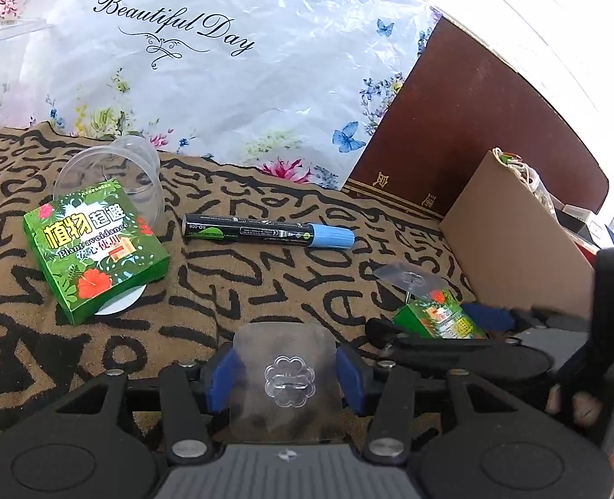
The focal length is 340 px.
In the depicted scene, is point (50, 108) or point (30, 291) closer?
point (30, 291)

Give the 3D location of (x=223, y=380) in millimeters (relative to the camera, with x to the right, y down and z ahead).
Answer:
(-28, 44, 104)

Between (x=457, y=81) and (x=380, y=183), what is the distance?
6.05 inches

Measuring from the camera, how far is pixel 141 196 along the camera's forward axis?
0.164m

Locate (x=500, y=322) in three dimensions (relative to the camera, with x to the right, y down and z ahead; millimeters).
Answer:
(146, 52, 215)

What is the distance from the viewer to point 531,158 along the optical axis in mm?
376

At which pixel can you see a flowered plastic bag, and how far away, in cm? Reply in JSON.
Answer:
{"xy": [224, 79], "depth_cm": 28.2}

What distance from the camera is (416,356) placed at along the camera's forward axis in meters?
0.155

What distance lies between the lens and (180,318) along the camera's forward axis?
0.151 metres

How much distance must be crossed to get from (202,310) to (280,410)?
0.065 metres

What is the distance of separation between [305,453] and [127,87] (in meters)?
0.343

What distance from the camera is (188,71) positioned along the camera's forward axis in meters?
0.271

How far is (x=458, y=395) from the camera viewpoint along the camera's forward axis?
0.075 metres

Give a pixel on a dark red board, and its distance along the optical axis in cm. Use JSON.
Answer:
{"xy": [471, 124], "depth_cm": 34.2}

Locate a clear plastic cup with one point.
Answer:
(121, 173)

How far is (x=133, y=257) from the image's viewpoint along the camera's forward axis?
14.4cm

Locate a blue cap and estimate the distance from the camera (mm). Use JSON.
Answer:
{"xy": [333, 236], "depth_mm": 257}

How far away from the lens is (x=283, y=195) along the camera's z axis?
0.994 feet

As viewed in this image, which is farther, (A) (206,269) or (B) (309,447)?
(A) (206,269)

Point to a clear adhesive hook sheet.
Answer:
[289, 384]

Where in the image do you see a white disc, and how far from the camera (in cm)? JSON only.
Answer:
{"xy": [121, 305], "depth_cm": 14.6}

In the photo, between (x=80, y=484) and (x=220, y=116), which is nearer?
(x=80, y=484)

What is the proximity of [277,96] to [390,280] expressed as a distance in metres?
0.202
